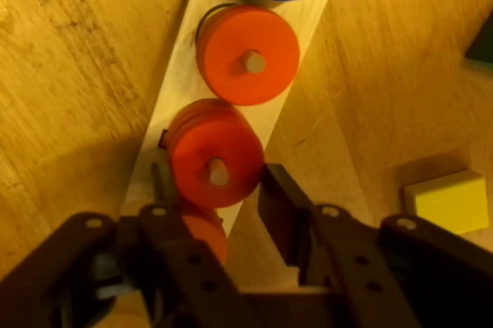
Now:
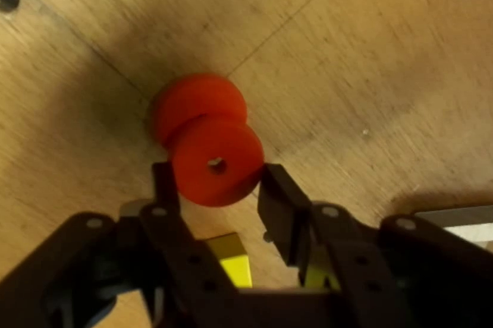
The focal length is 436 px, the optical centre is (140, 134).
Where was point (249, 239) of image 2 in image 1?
out of view
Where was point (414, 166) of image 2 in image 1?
out of view
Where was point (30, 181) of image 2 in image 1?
out of view
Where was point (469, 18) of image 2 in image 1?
out of view
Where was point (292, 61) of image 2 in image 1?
out of view
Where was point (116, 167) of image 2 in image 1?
out of view
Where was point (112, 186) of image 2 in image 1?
out of view
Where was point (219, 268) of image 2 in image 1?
on the gripper
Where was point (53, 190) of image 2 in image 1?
out of view
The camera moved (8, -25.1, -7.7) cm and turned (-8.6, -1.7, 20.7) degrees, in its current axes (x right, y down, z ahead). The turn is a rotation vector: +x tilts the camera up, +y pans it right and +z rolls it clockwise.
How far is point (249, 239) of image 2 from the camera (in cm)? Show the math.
In image 1: out of view, so can't triangulate
Estimated depth ≈ 21.2 cm
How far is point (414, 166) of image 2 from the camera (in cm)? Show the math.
In image 1: out of view, so can't triangulate
Estimated depth ≈ 20.1 cm
